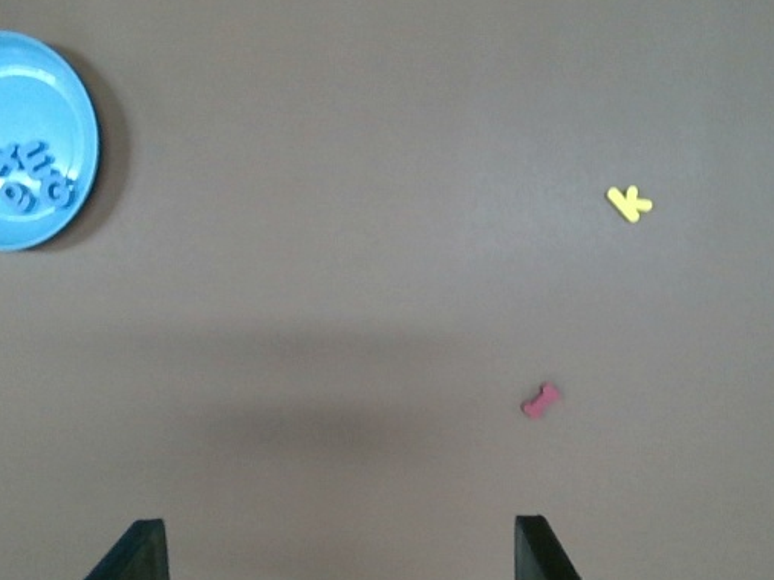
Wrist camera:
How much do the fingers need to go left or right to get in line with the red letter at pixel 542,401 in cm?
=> right by 15.3 centimeters
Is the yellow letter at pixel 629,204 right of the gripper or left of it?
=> right
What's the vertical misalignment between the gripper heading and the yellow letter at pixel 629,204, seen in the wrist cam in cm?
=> up by 10.9 centimeters
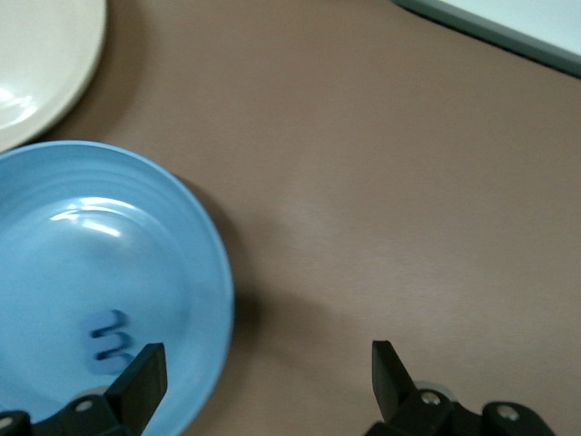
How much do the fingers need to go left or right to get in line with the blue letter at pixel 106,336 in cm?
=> left by 10.3 centimeters
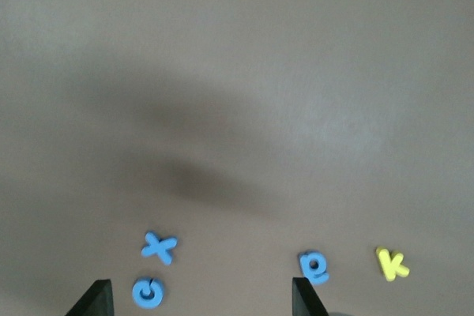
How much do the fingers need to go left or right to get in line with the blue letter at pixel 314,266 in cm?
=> right by 10.3 centimeters
